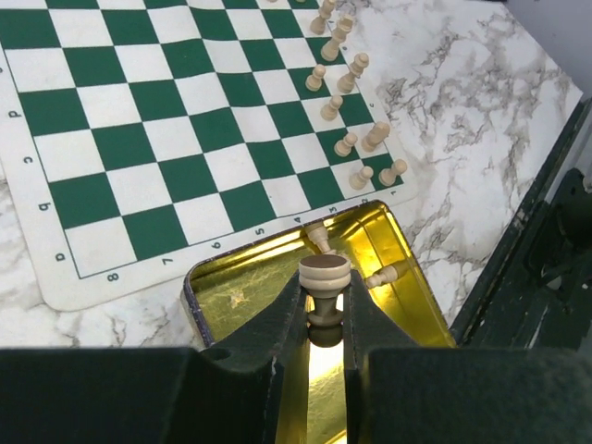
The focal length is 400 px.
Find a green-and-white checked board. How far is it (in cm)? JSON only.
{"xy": [166, 138], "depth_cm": 32.7}
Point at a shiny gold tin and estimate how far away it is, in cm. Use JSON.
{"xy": [233, 284], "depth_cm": 31.0}
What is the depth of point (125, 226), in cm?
29.3
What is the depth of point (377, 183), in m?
0.405
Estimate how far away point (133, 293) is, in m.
0.282
